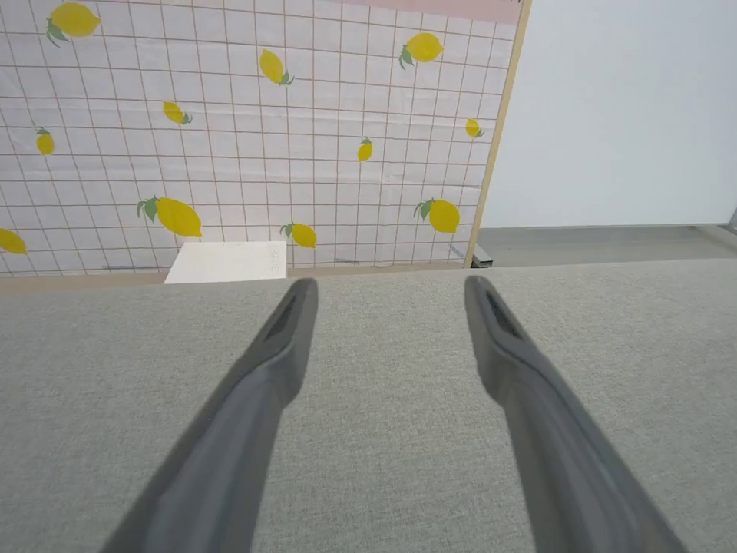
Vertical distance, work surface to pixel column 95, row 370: 0.0 cm
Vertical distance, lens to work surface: 19.9 cm
